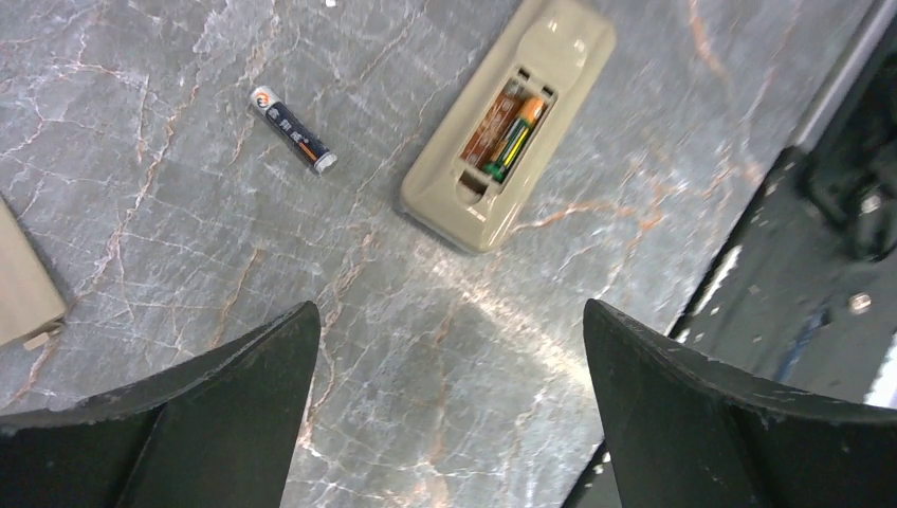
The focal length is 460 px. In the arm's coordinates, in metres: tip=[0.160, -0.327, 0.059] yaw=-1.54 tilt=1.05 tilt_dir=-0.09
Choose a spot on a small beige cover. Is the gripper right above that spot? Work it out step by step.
Small beige cover: at (32, 306)
Going straight down, the gripper lands at: (425, 315)
Error right in the image ≈ -0.140 m
Error up in the image ≈ 0.002 m
Image right, in the arm's axes = (cos(yaw), sin(yaw)) = (cos(-1.54), sin(-1.54)) = (0.031, -1.000)
Image up, in the arm's axes = (-sin(yaw), cos(yaw)) = (1.000, 0.031)
Move = error right × image right + error up × image up = -0.140 × (0.031, -1.000) + 0.002 × (1.000, 0.031) = (-0.002, 0.140) m
Goal = tip + move = (0.160, -0.327) + (-0.002, 0.140) = (0.158, -0.187) m
Length of the move = √((-0.002)² + 0.140²) = 0.140 m
Lined up (within 0.02 m)? 0.140 ≥ 0.02, so no
